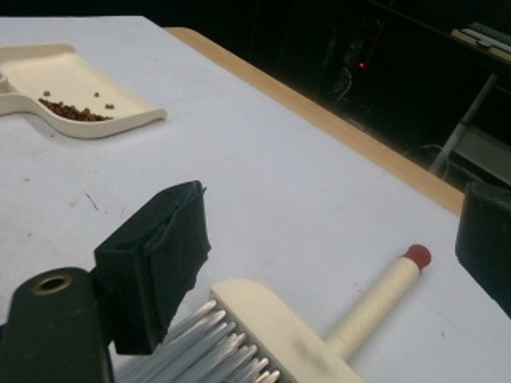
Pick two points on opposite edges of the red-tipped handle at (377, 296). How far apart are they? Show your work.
Actual span ~ 2.1 cm
Edges: (369, 289), (392, 309)
Apparent span = sqrt((392 - 369)**2 + (309 - 289)**2) = 30 px
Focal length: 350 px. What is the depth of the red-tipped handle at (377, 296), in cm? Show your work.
Depth = focal length * actual span / apparent span = 350 * 2.1 / 30 = 24.5 cm
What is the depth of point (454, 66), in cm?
156.7
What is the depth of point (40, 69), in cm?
39.4
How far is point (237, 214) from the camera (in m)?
0.30
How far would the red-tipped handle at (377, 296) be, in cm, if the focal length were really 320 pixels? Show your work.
Depth = focal length * actual span / apparent span = 320 * 2.1 / 30 = 22.4 cm
